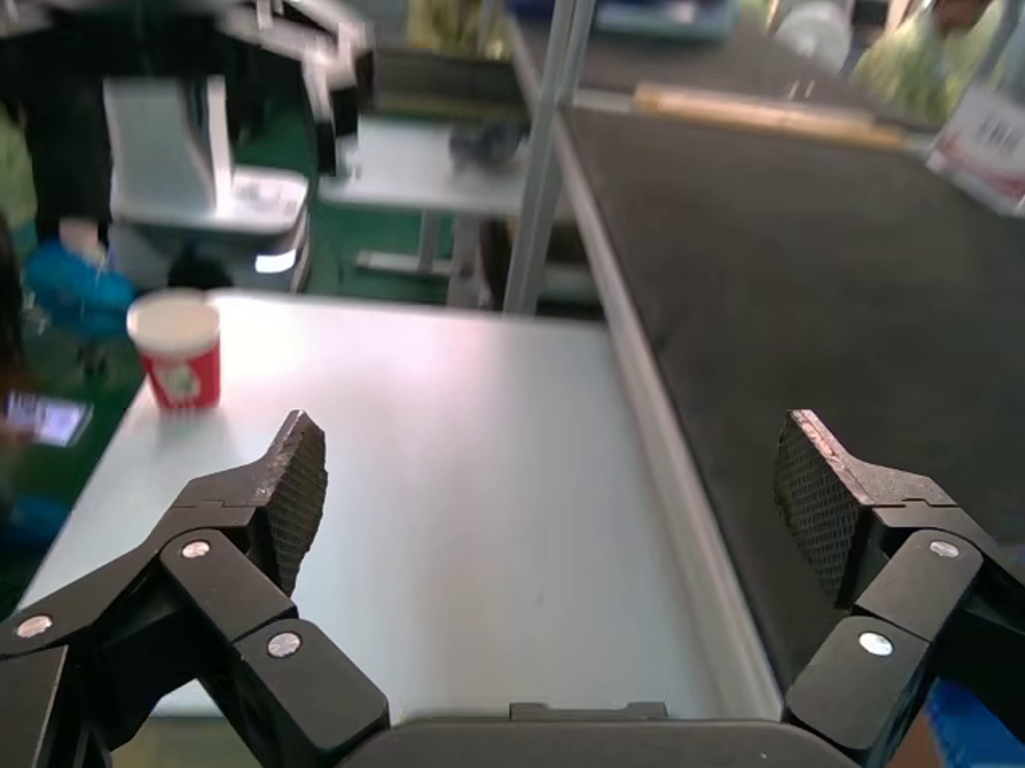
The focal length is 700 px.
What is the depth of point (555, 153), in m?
1.02
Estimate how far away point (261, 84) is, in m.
0.24
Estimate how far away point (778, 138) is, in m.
0.94
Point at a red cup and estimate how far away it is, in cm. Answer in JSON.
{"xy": [179, 354], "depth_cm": 64.6}
